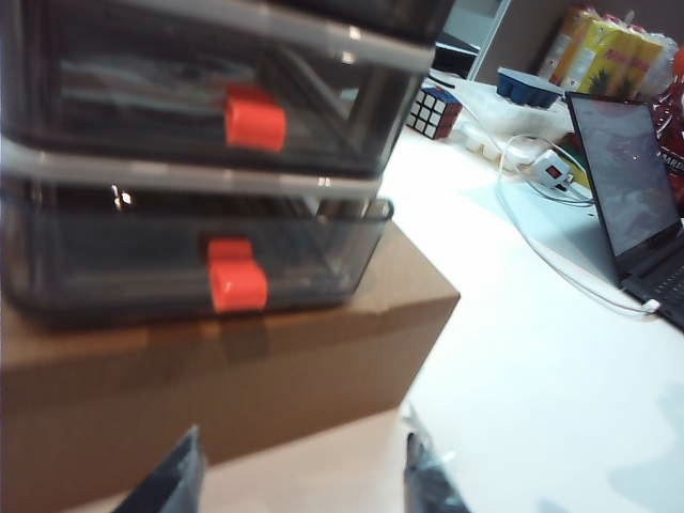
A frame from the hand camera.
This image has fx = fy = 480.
the spot at <175, 378> distance from lens (centimetres):
19
line length the spot at <313, 204> to the spot at <482, 112> (centimetres):
61
Distance (the spot at <472, 97>, the spot at <594, 348>) (centimetres):
45
